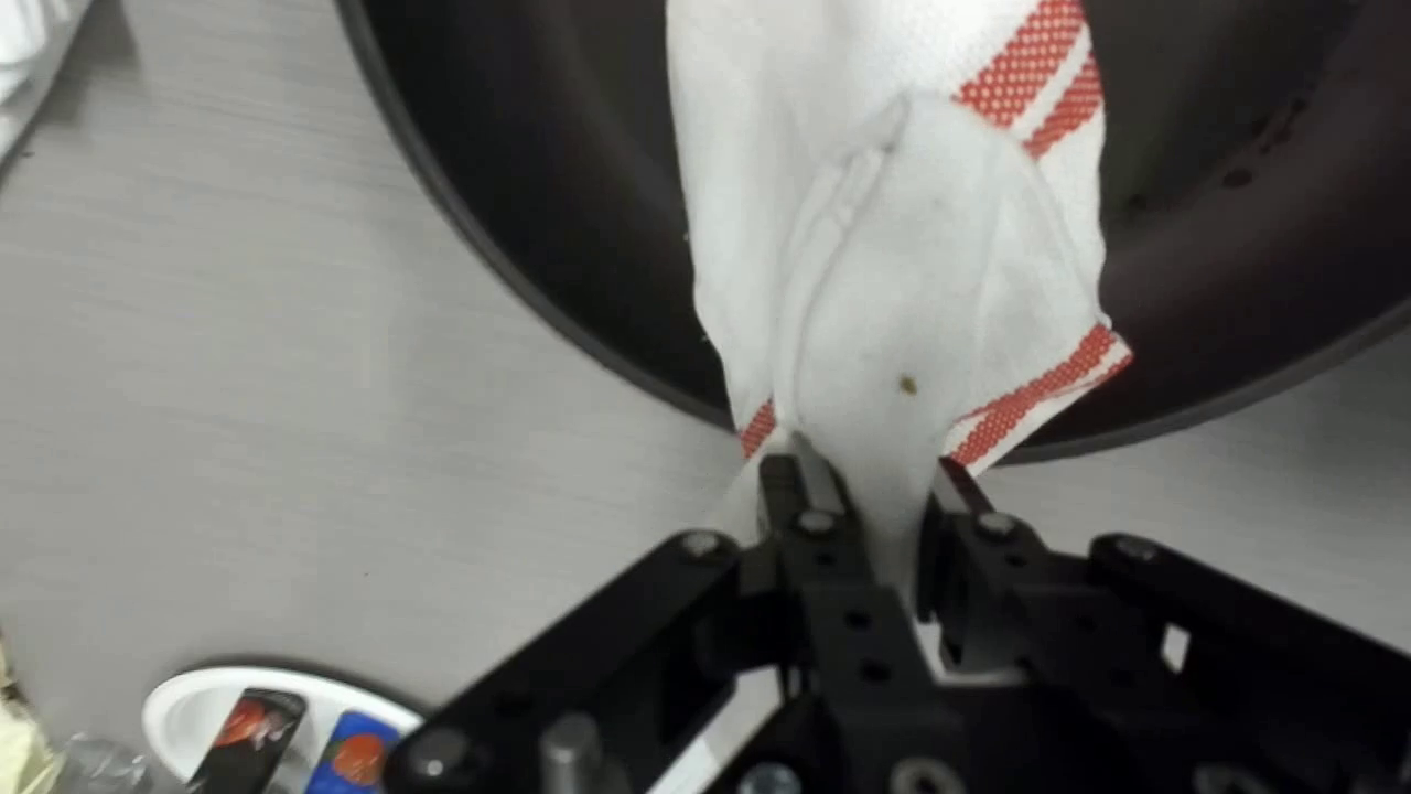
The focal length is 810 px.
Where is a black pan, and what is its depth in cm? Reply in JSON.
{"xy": [1257, 156], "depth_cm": 24.2}
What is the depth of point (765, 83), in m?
0.146
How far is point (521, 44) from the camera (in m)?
0.249
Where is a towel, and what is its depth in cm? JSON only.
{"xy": [889, 122], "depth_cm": 13.4}
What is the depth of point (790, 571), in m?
0.117
